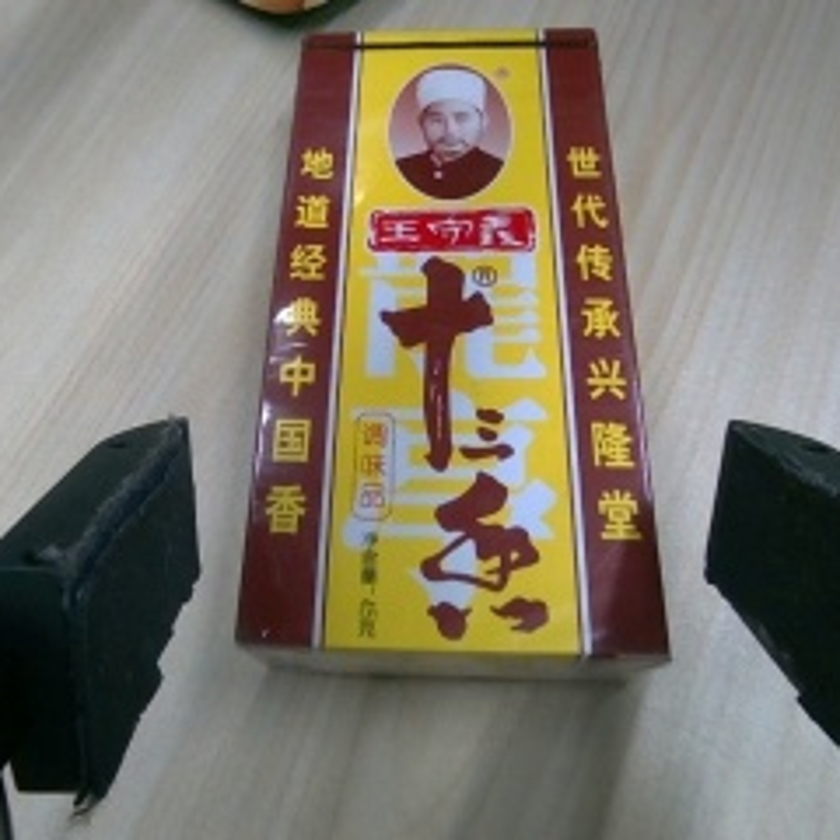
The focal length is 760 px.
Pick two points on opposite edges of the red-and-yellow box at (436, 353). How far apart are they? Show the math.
True span ≈ 5.7 cm
Endpoints: (267, 353), (631, 353)
Span in pixels = 631 − 267 = 364 px
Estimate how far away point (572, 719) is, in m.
0.120
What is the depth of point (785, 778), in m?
0.115
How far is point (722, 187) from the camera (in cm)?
16.2
